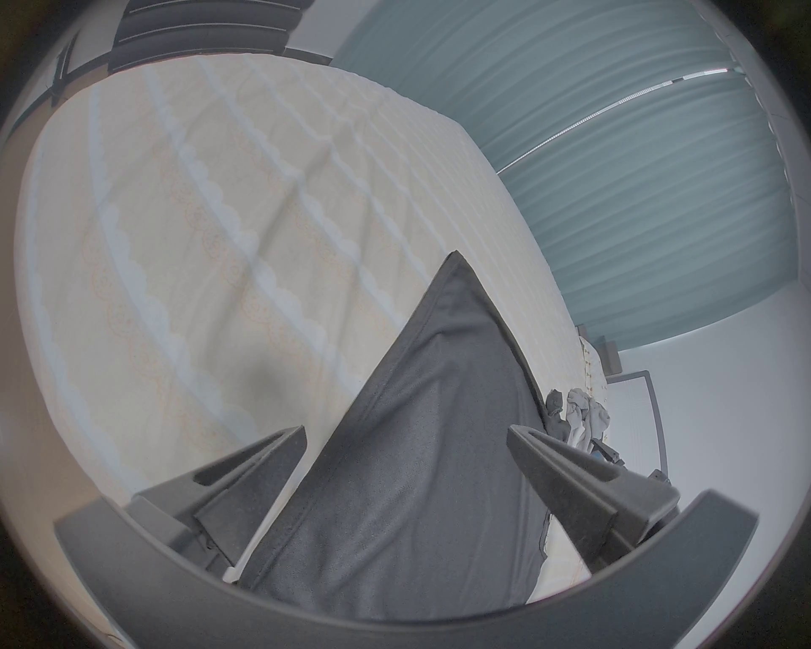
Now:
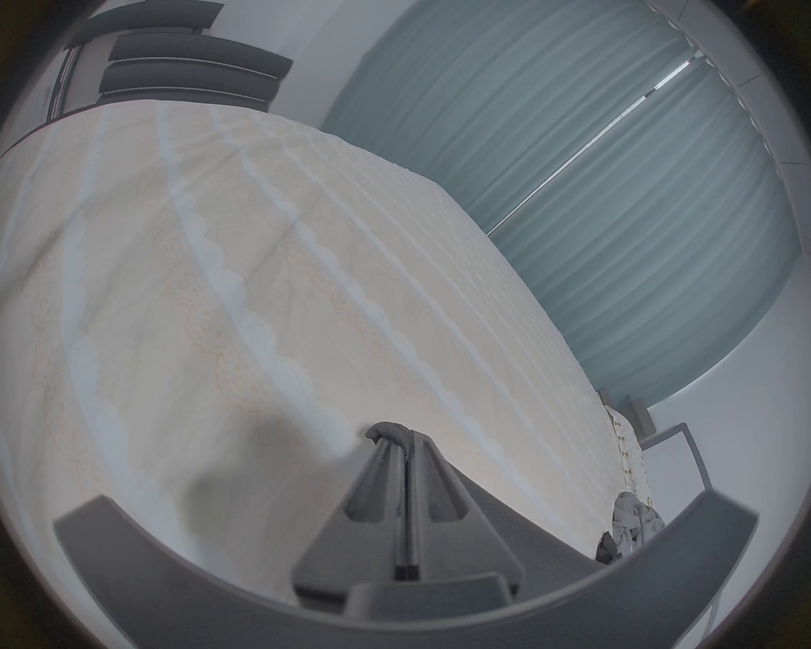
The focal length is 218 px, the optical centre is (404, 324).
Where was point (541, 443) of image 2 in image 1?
[513, 297]
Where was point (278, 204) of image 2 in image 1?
[400, 155]
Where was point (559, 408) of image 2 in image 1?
[530, 296]
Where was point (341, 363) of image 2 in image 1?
[439, 224]
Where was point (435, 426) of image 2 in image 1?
[467, 256]
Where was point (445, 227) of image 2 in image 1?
[467, 167]
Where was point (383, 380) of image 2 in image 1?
[451, 234]
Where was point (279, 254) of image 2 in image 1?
[412, 181]
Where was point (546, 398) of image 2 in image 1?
[520, 284]
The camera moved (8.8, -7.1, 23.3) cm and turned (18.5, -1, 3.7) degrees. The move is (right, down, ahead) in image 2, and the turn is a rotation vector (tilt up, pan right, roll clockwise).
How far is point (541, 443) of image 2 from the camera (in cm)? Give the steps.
In image 1: (513, 297)
Lens distortion: too large to triangulate
Depth ~ 21.4 cm
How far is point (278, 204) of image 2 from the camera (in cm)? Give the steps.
In image 1: (400, 155)
Lens distortion: too large to triangulate
Depth ~ 14.9 cm
